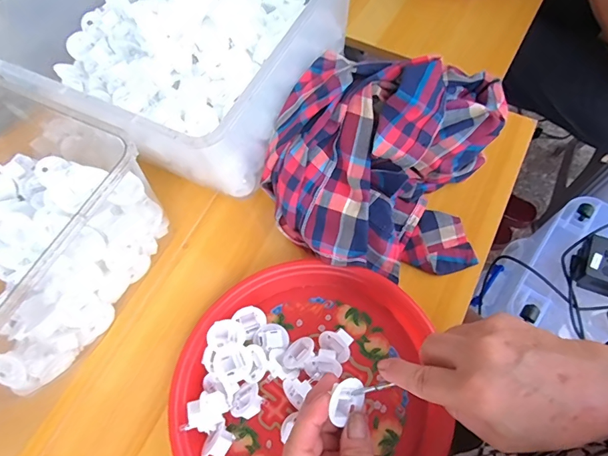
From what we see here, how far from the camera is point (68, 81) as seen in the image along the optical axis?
1.610ft

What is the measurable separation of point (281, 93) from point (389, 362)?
28.9 cm

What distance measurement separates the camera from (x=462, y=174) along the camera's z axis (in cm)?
40.4

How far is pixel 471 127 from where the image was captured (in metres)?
0.382

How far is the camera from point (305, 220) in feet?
1.292

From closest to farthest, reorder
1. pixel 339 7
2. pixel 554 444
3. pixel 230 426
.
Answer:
pixel 554 444
pixel 230 426
pixel 339 7

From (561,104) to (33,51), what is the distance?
0.797m

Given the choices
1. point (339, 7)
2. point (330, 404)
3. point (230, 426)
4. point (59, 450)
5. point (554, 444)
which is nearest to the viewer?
point (554, 444)

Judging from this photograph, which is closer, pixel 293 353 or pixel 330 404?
pixel 330 404

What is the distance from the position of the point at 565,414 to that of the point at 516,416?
0.087 ft

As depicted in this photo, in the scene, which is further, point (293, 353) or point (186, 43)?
point (186, 43)

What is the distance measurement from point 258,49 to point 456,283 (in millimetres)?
307

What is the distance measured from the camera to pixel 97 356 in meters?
0.440

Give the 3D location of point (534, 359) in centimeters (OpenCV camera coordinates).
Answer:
(13.3, 7.6, 21.7)

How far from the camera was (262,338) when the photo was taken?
14.84 inches

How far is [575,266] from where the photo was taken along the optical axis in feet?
1.957

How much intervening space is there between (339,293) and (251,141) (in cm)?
17.8

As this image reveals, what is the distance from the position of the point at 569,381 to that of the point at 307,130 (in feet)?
0.967

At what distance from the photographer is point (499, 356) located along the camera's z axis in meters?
0.219

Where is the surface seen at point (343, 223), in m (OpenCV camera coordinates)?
(0.039, -0.003, 0.383)

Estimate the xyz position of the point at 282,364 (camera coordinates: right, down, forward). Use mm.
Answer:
(-19, 123, 363)

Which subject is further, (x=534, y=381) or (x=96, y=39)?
(x=96, y=39)

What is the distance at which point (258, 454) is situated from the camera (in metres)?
0.348
